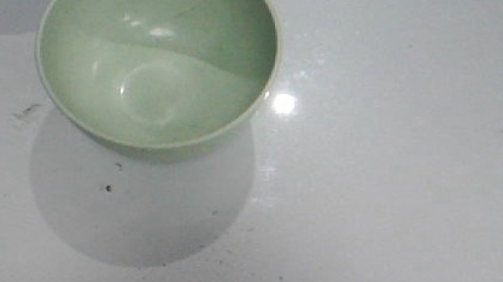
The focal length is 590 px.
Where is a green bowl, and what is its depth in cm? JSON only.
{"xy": [158, 40], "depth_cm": 39.1}
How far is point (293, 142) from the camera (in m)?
0.37
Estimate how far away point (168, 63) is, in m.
0.38
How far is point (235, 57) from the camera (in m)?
0.36
